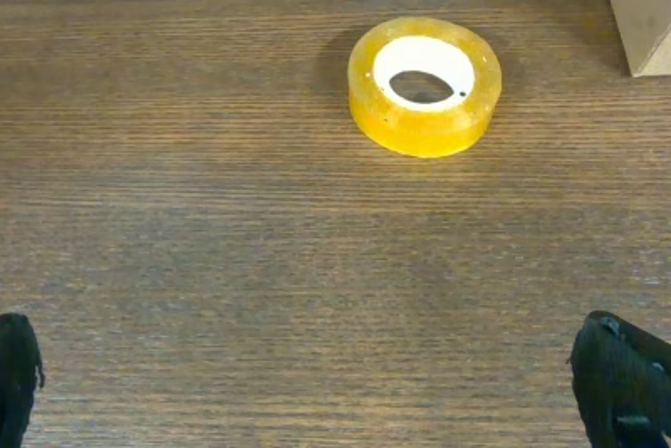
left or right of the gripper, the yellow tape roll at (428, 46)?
Right, I think.
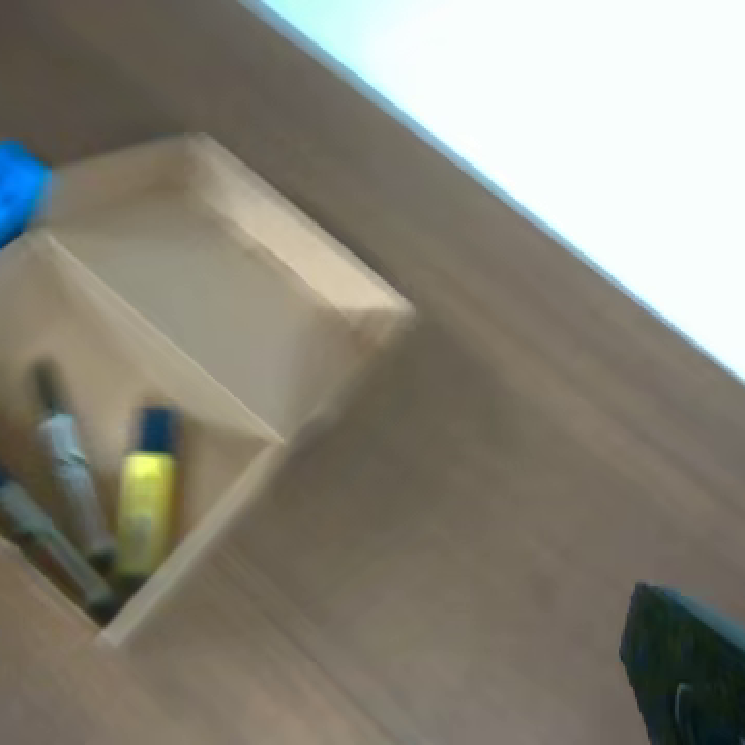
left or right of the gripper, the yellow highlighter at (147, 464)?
Left, I think.
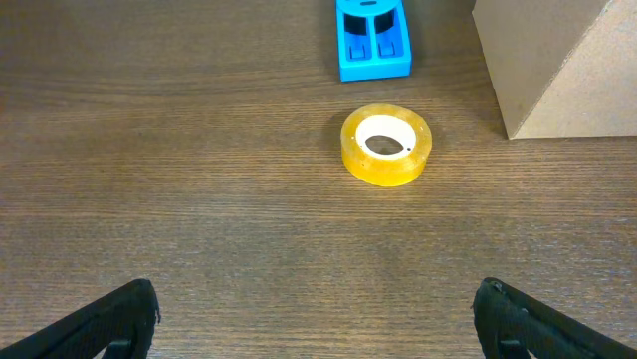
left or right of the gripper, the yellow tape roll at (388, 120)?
Right, I think.
